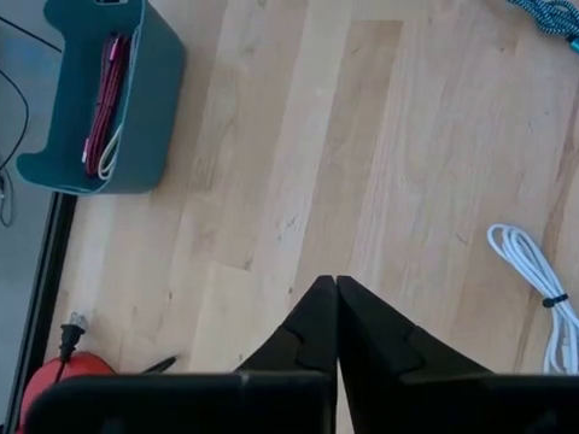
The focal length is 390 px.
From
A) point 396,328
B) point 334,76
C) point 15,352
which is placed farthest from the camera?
point 15,352

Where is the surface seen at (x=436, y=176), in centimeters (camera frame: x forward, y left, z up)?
(32.0, -12.1, 3.3)

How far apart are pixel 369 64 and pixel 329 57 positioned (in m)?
0.04

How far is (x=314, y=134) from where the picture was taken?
0.36 metres

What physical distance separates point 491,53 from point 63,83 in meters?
0.43

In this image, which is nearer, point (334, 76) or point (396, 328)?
point (396, 328)

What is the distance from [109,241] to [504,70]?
0.43m

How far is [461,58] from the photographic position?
31.9 centimetres

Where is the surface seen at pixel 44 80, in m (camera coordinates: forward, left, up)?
(1.804, 1.127, 0.629)

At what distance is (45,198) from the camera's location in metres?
1.75

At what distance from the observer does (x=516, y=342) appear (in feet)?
0.94

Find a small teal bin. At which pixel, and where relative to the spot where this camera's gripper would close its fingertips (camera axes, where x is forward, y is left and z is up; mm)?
[136,109], offset (253, 153, 120)

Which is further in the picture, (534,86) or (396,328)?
(534,86)

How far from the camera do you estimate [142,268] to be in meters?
0.43

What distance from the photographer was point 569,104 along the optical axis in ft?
0.94

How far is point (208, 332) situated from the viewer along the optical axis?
0.40 metres

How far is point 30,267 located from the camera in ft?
5.78

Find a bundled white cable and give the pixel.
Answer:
(549, 301)

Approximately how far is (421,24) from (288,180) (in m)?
0.18
